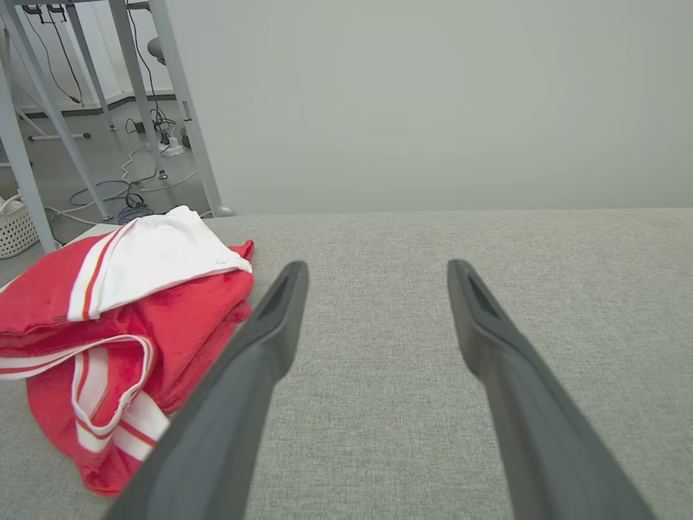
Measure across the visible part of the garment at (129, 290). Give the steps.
Physical size ≈ 18.7 cm
Opposite edges: (36, 419), (188, 210)
Size in the image = √((188 − 36)² + (419 − 210)²) = 258 px
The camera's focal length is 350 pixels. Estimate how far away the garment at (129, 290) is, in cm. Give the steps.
Distance from the camera = focal length × physical size / size in the image = 350 × 18.7 / 258 = 25.4 cm
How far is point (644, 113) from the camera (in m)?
0.57
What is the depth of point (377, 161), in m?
0.66
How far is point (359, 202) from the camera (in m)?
0.71
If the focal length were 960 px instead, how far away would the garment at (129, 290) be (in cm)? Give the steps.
Distance from the camera = focal length × physical size / size in the image = 960 × 18.7 / 258 = 69.6 cm
